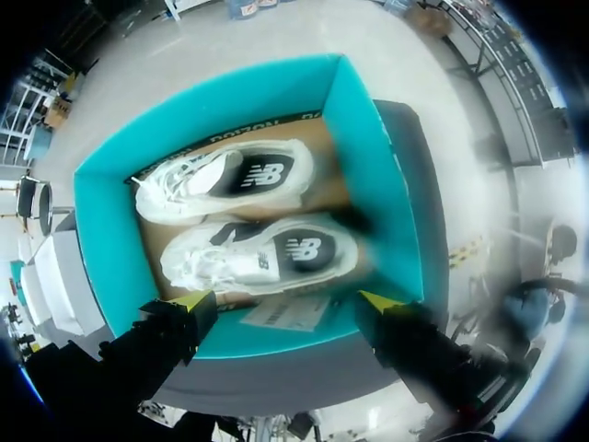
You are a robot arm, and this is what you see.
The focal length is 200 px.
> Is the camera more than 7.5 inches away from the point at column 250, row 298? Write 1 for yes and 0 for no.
1
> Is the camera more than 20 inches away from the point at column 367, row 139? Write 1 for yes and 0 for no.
0
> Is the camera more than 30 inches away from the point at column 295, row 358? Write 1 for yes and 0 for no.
0
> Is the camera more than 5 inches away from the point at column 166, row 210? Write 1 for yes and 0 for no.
1
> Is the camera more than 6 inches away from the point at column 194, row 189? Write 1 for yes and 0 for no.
1
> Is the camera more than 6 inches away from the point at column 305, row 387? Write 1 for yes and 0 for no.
1
